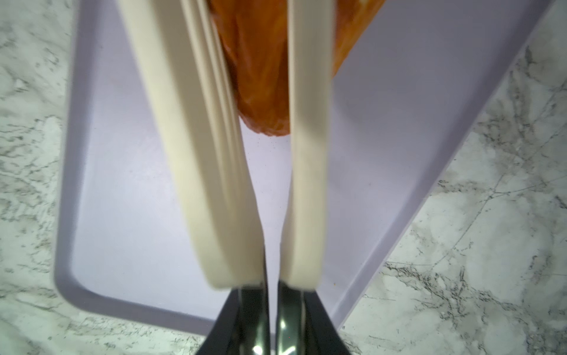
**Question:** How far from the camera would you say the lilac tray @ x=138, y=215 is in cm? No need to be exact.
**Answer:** Around 16 centimeters.

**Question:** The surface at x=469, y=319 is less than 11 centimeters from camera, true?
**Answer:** No.

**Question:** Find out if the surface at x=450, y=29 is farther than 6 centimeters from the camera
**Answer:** Yes.

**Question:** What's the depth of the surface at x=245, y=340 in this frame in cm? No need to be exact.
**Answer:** The surface at x=245, y=340 sits about 6 centimeters away.

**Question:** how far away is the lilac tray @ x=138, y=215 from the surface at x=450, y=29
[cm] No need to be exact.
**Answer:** Estimated: 27 centimeters.

